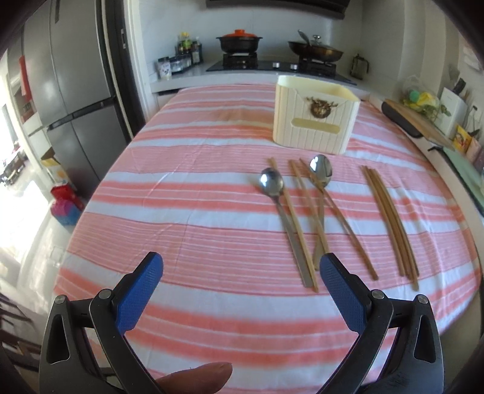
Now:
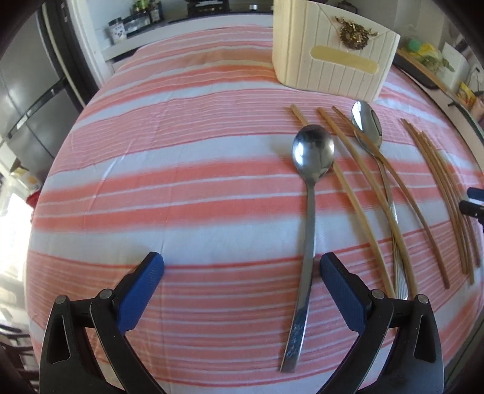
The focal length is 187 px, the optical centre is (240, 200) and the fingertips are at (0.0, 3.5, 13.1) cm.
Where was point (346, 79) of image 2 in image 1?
[317, 139]
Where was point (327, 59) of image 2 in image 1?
[302, 126]
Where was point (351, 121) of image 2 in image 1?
[309, 168]
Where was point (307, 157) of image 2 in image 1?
[267, 185]
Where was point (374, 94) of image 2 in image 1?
[339, 148]
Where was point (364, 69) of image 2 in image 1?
[330, 131]
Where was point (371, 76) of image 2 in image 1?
[335, 136]
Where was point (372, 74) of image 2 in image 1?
[336, 134]
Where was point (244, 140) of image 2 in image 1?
[240, 175]
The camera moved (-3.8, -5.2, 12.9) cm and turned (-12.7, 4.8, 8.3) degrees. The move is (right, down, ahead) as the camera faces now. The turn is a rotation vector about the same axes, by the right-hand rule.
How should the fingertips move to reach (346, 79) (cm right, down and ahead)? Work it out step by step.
Same point in image 1: (317, 139)
Lens distortion: too large to triangulate
Depth ~ 17.4 cm
Right of the camera ~ 13.6 cm
Down from the camera ~ -15.4 cm
From the fingertips = (right, down, depth) - fingertips = (13.6, -15.4, 17.4) - (0.0, 3.5, 13.1) = (13.6, -18.9, 4.3) cm
Between the fingers? no
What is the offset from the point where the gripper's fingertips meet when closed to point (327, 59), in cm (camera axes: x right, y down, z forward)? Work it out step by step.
Same point in image 1: (302, 126)
Lens distortion: too large to triangulate
Depth ~ 15.6 cm
Right of the camera ~ 10.3 cm
Down from the camera ~ -16.6 cm
From the fingertips = (right, down, depth) - fingertips = (10.3, -16.6, 15.6) - (0.0, 3.5, 13.1) = (10.3, -20.1, 2.5) cm
Between the fingers? no
